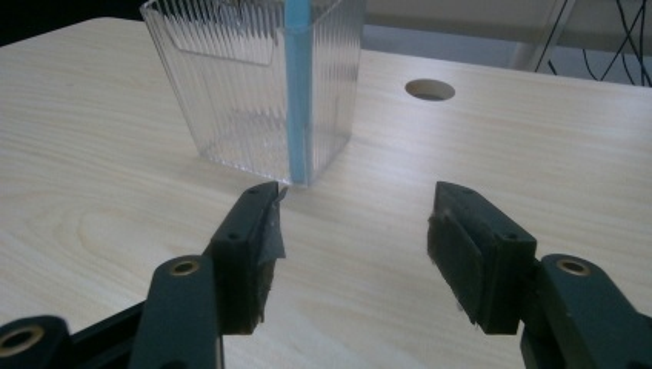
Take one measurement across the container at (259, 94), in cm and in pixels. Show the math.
True span ≈ 11.9 cm
Opposite edges: (176, 93), (354, 93)
Span in pixels = 354 - 176 = 178 px
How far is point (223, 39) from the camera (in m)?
0.247
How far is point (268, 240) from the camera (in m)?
0.083
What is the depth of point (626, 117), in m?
0.290
